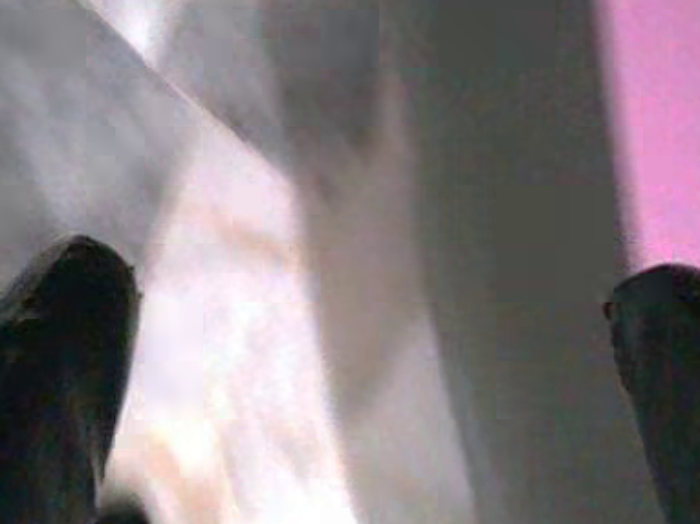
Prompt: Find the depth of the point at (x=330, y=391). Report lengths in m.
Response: 0.641 m

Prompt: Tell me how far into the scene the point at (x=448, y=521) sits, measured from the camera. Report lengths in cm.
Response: 62.7 cm

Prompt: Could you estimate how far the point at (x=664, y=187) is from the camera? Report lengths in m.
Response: 0.229 m

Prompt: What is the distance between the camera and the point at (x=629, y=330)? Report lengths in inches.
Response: 3.9 in

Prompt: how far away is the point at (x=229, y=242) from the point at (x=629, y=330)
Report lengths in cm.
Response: 57.9 cm

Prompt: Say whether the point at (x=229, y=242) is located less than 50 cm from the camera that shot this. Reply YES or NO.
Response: NO

